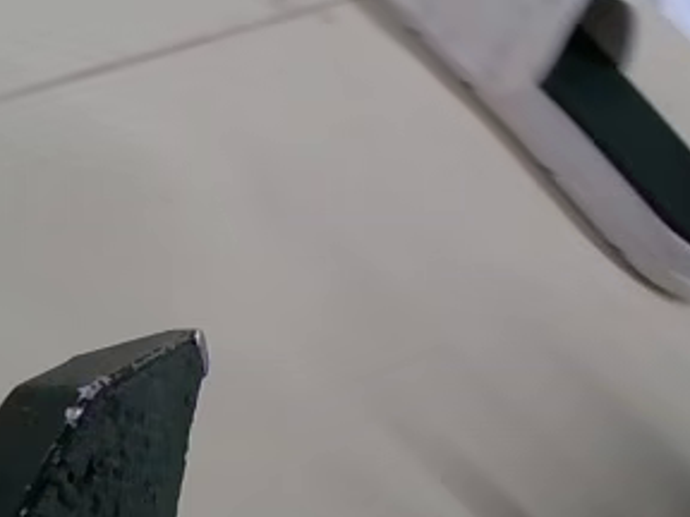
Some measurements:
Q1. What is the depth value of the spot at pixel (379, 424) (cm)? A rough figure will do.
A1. ~24 cm

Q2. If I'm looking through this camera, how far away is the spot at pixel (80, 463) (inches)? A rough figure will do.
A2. ~3 in

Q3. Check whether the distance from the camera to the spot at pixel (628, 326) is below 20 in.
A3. yes

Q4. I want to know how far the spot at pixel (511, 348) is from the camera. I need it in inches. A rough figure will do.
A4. ~12 in

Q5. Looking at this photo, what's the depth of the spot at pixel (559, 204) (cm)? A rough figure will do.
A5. ~37 cm

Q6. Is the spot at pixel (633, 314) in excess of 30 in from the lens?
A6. no

